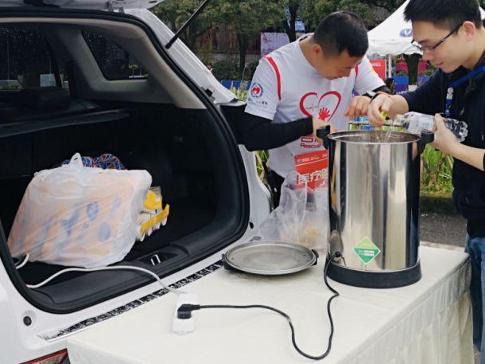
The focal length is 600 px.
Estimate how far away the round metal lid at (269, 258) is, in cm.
190.2
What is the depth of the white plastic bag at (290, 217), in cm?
210.5
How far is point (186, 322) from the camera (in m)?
1.42
